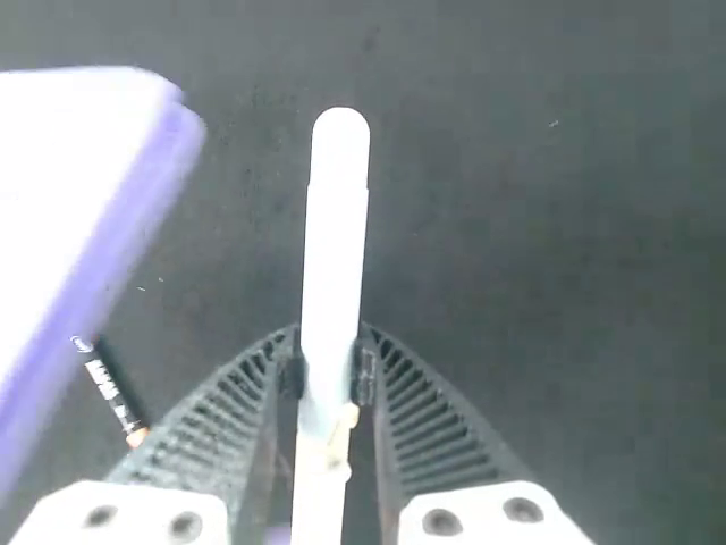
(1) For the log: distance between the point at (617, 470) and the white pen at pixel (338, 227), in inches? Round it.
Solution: ~9 in
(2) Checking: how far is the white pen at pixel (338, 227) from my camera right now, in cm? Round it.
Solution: ~13 cm
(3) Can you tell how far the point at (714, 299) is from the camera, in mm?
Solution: ~258 mm
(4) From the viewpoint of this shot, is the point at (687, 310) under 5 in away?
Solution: Nope
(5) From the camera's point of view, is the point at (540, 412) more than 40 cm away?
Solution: Nope
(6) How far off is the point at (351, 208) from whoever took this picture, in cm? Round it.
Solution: ~13 cm
